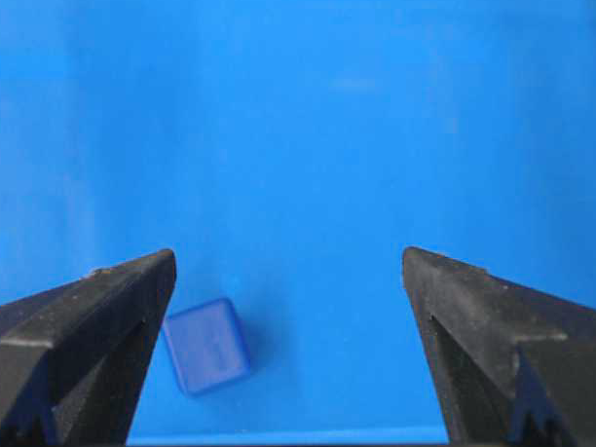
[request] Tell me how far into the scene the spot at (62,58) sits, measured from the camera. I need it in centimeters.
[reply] Maybe 40.9 centimeters.
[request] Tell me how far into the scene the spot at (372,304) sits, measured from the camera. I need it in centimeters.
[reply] Maybe 37.8 centimeters.
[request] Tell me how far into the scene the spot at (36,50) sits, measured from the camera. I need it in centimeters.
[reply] Maybe 40.9 centimeters.
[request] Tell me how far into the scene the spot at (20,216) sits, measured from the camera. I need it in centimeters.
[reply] Maybe 37.1 centimeters.
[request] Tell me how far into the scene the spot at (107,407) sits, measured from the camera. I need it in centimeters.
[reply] Maybe 11.9 centimeters.
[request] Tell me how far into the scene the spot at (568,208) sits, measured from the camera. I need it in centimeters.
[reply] Maybe 40.8 centimeters.
